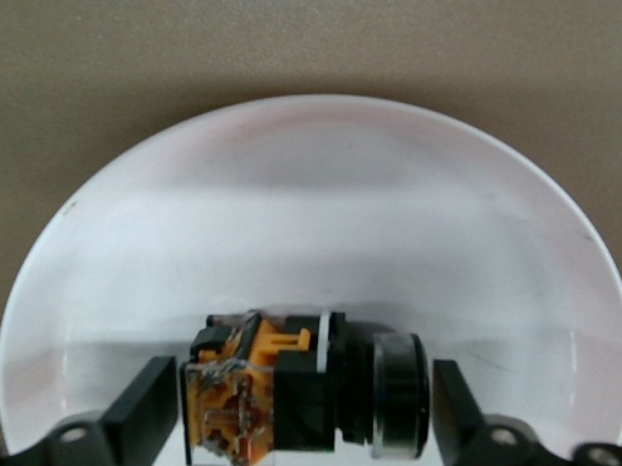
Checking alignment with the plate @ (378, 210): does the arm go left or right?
right
